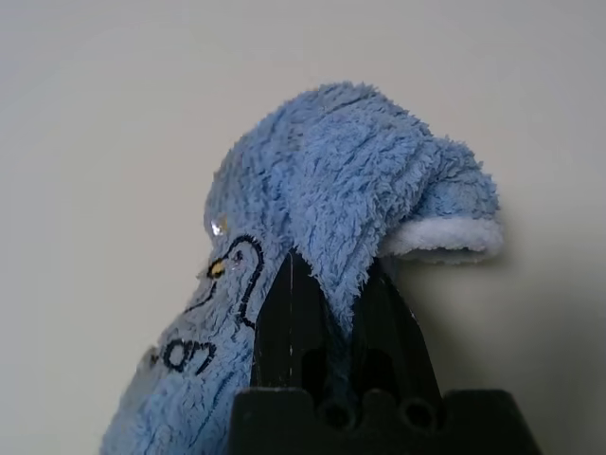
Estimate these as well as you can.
**Question:** Estimate the camera's range to the point at x=473, y=134.
**Answer:** In camera coordinates, the point at x=473, y=134 has a depth of 5.9in.

**Question:** What's the depth to the point at x=110, y=159?
**Answer:** In camera coordinates, the point at x=110, y=159 has a depth of 8.0in.

**Question:** Next, the distance between the point at x=415, y=304 and the point at x=98, y=432.
**Answer:** The Euclidean distance from the point at x=415, y=304 to the point at x=98, y=432 measures 5.0in.

**Question:** I'm trying to tell which is farther from the camera, the point at x=98, y=432 or the point at x=249, y=393.
**Answer:** As for the point at x=98, y=432 and the point at x=249, y=393, the farther away is the point at x=98, y=432.

